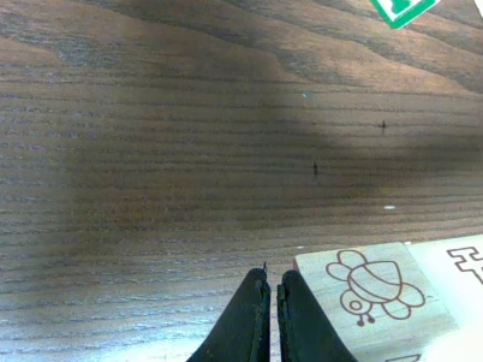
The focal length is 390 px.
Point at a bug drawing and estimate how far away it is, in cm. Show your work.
Position in the image: (377, 286)
Endpoints: (340, 252), (399, 319)
Size in pixels = √((399 - 340)² + (319 - 252)²) = 89 px
Real size ≈ 2.0 cm
Distance from the camera = focal length · real size / size in pixels = 390 · 2.0 / 89 = 8.8 cm
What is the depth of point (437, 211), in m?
0.177
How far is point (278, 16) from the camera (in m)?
0.161
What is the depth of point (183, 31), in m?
0.147
